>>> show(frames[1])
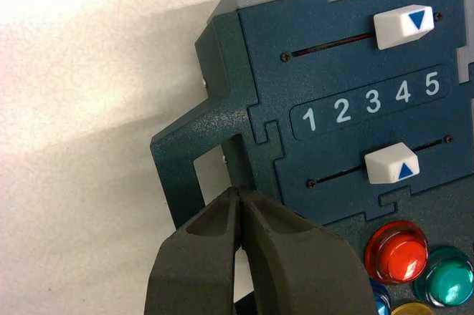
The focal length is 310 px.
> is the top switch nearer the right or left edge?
Right.
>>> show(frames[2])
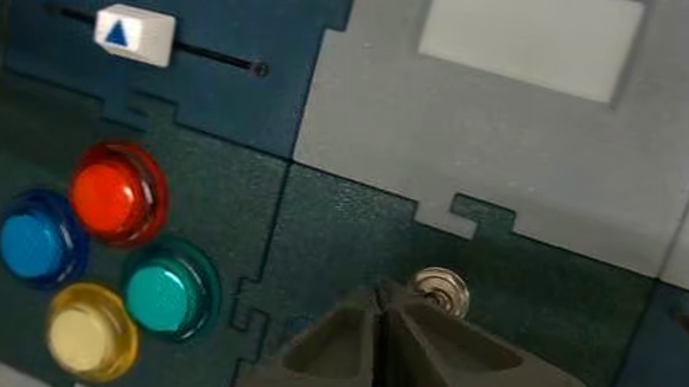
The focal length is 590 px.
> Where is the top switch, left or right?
Left.
